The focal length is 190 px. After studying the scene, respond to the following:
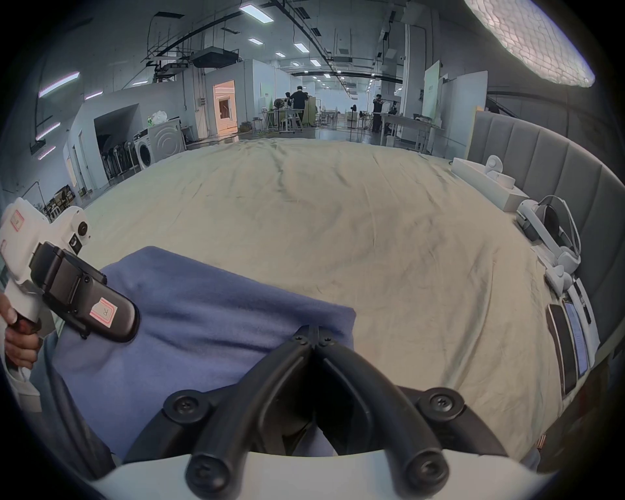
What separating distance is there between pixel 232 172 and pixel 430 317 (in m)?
0.51

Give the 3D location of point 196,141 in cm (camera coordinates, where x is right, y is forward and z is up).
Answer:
(-433.5, 526.2, 405.1)

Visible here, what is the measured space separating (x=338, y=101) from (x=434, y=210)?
23.295 ft

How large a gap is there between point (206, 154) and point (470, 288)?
1012 millimetres

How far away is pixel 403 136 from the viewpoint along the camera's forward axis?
15.024 feet

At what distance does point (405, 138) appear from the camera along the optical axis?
457.2cm

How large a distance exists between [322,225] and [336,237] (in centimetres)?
3.2

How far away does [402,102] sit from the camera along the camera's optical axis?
3.99 meters

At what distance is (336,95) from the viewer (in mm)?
4993

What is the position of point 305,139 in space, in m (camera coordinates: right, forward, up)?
(-0.036, 0.853, 0.575)

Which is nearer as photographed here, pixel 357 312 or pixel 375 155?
pixel 357 312

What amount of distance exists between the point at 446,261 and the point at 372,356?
0.16 m

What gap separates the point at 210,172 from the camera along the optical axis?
1.495 feet

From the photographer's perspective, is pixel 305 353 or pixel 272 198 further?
pixel 272 198

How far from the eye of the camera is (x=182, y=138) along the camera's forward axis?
198.8 centimetres

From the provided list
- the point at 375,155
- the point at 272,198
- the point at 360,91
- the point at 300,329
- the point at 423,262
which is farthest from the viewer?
the point at 360,91

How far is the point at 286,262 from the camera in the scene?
7.79 inches

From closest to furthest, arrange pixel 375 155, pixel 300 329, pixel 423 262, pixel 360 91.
pixel 300 329, pixel 423 262, pixel 375 155, pixel 360 91

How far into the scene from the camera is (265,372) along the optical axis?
0.06 meters

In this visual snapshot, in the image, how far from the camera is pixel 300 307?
0.412 ft

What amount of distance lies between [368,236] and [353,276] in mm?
74

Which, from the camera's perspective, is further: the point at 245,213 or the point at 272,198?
the point at 272,198

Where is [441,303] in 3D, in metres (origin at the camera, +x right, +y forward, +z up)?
(0.132, 0.156, -0.055)
